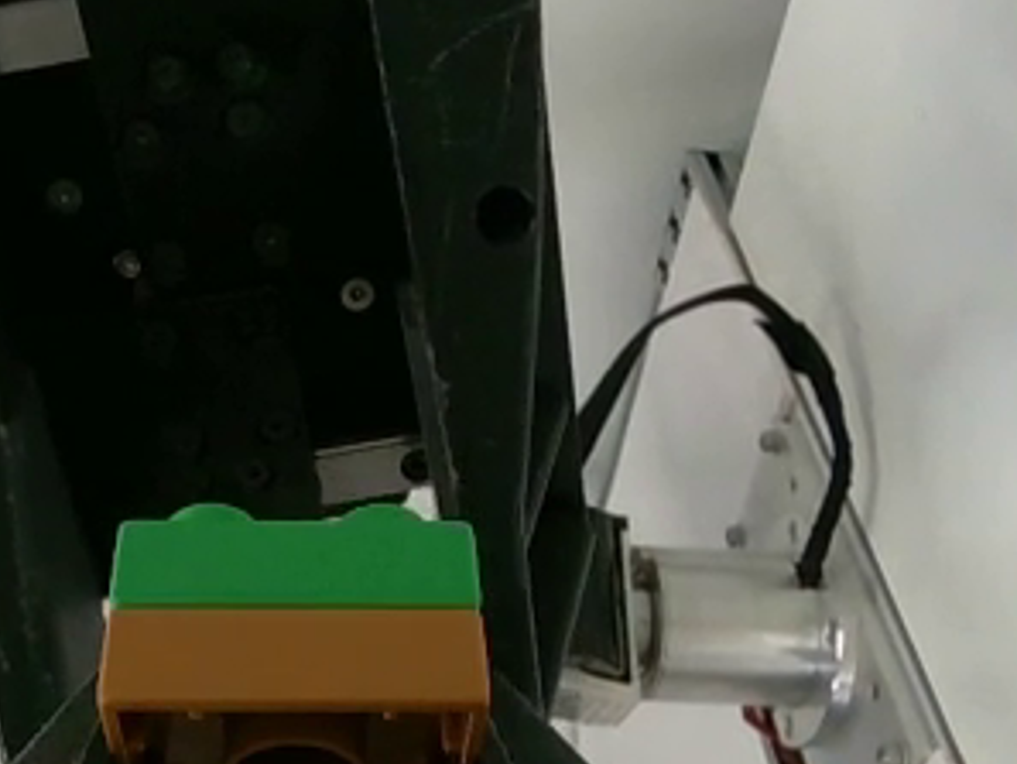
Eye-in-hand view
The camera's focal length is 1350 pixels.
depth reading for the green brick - 4.6in
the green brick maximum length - 1.2in
